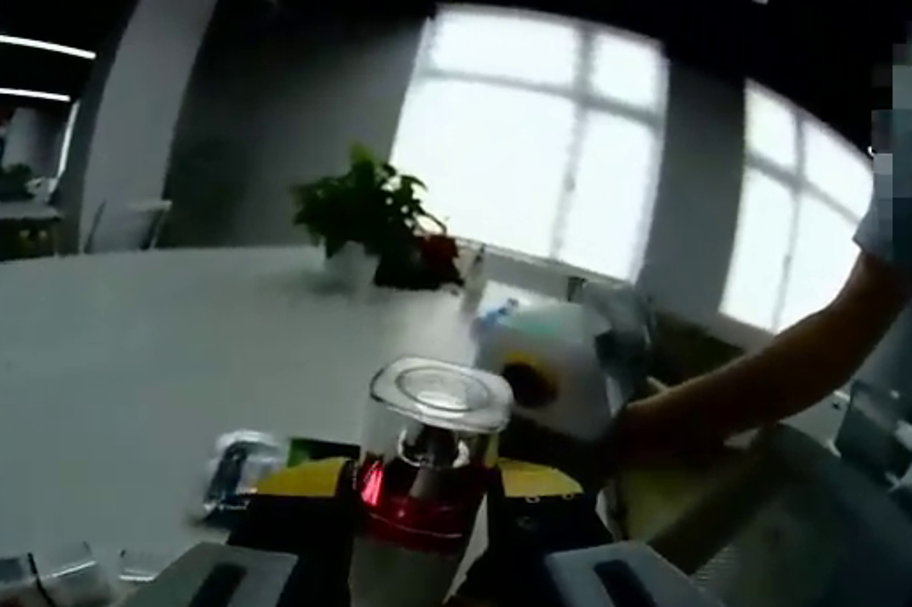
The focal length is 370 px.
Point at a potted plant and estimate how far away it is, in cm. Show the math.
Pixel: (364, 212)
Endpoints: (338, 176), (400, 261)
Size in pixels = sqrt((400 - 338)^2 + (261 - 176)^2) = 105 px
Physical size ≈ 27.9 cm
Depth = focal length * physical size / size in pixels = 370 * 27.9 / 105 = 98.3 cm
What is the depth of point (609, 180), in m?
1.941
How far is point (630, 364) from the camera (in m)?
0.147
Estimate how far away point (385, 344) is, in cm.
61.3
